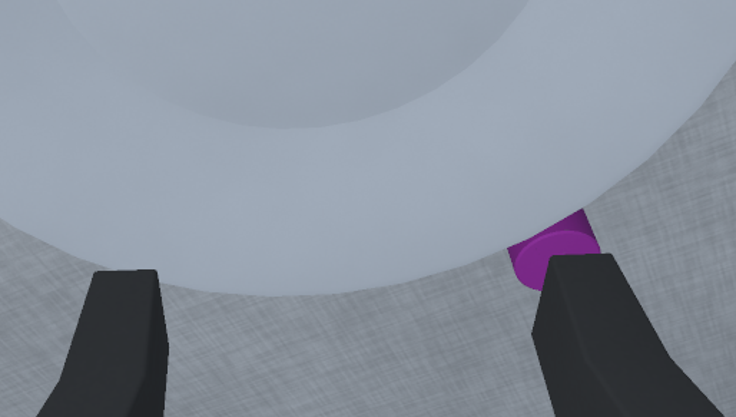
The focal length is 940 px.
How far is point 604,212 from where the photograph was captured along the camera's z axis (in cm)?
31.0

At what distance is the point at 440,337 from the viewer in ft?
1.13

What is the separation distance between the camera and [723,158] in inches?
11.80

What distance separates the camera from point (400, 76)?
0.26 meters

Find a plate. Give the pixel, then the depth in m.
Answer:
(288, 16), 0.242 m

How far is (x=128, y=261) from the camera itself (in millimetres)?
269

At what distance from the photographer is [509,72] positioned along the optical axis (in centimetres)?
25.9

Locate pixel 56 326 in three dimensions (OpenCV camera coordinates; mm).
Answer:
(-107, 41, 319)

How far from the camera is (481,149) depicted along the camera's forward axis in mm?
271

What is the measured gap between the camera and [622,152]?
0.26 metres
